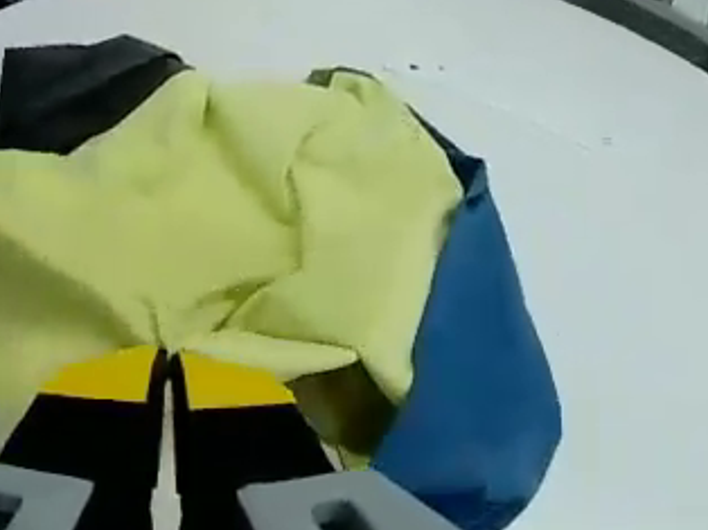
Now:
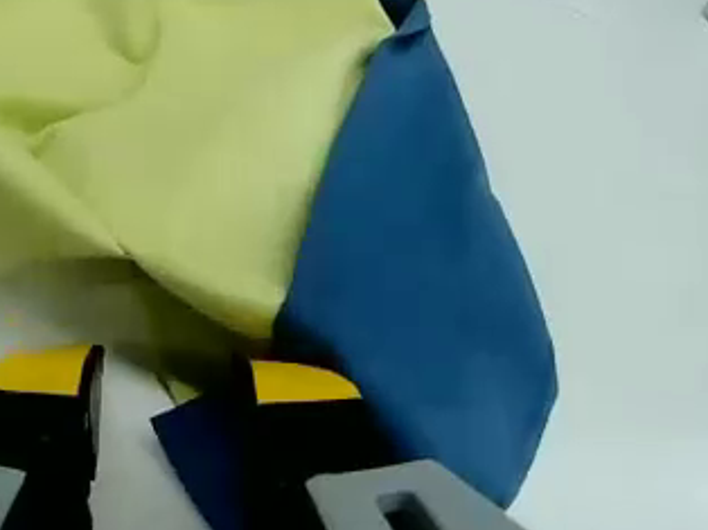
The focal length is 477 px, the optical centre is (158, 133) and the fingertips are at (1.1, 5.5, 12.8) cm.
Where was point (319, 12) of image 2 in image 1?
[408, 178]
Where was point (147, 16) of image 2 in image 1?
[285, 187]
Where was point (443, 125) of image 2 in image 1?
[496, 271]
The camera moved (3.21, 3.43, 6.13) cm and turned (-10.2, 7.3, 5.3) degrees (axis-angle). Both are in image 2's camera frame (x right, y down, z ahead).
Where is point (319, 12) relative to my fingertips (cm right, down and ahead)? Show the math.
Match in image 1: (408, 178)
Lens distortion: too large to triangulate
Depth by eye ≈ 19.8 cm
Right of the camera ≈ 7.1 cm
Down from the camera ≈ -5.4 cm
From the fingertips = (right, down, depth) − fingertips = (7.1, -5.4, 19.8) − (1.1, 5.5, 12.8) = (6.0, -10.9, 7.0) cm
Between the fingers? no
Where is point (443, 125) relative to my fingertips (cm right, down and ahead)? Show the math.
Match in image 1: (496, 271)
Lens distortion: too large to triangulate
Depth by eye ≈ 14.7 cm
Right of the camera ≈ 10.1 cm
Down from the camera ≈ -0.3 cm
From the fingertips = (right, down, depth) − fingertips = (10.1, -0.3, 14.7) − (1.1, 5.5, 12.8) = (9.0, -5.8, 1.9) cm
Between the fingers? no
